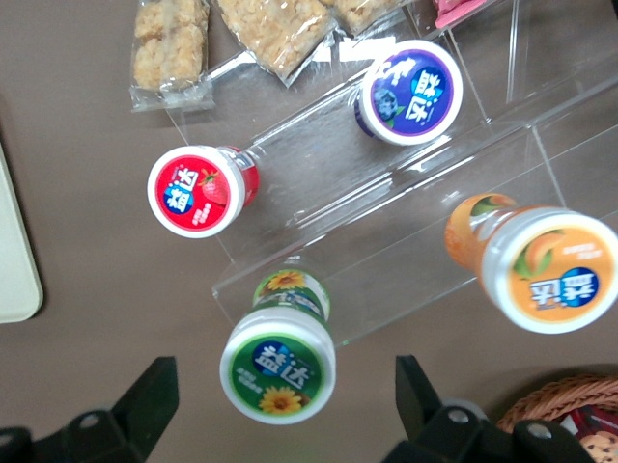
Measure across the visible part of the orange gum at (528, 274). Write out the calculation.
Real size ≈ 5.2 cm
Edges: (517, 324), (544, 207)
Apparent size = √((544 − 517)² + (324 − 207)²) = 120 px
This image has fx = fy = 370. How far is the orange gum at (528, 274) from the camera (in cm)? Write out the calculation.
Depth = focal length × real size ÷ apparent size = 370 × 5.2 ÷ 120 = 16.0 cm
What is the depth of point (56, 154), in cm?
38.8
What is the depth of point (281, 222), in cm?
39.2
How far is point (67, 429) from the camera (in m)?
0.09
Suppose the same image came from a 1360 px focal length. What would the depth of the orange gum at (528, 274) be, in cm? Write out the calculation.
Depth = focal length × real size ÷ apparent size = 1360 × 5.2 ÷ 120 = 58.9 cm
